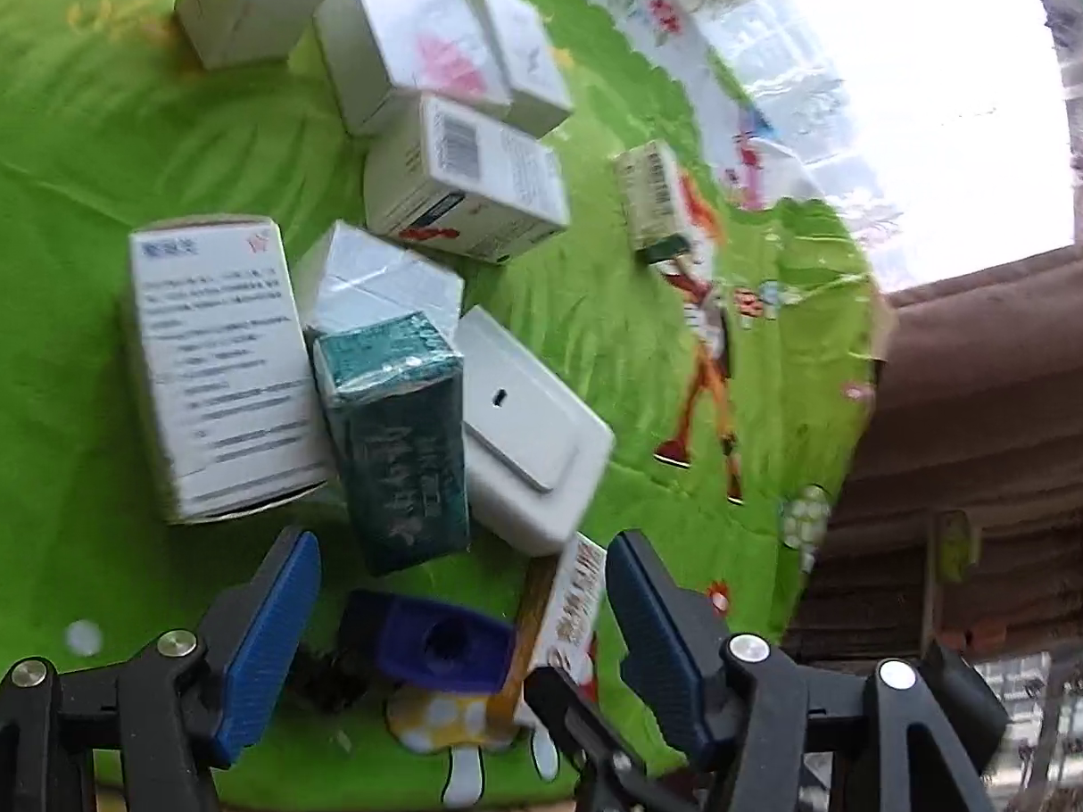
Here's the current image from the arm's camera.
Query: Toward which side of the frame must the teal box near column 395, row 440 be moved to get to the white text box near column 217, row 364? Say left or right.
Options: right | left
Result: left
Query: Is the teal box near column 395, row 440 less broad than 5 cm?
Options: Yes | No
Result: Yes
